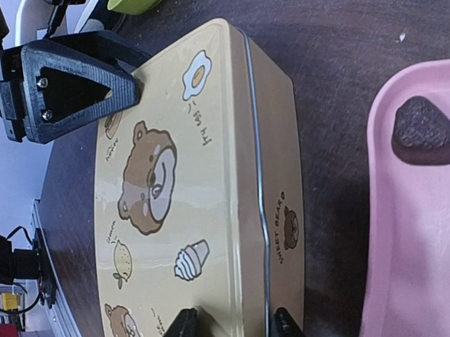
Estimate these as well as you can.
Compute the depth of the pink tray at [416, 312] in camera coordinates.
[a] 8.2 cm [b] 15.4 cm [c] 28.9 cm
a
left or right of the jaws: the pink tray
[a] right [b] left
a
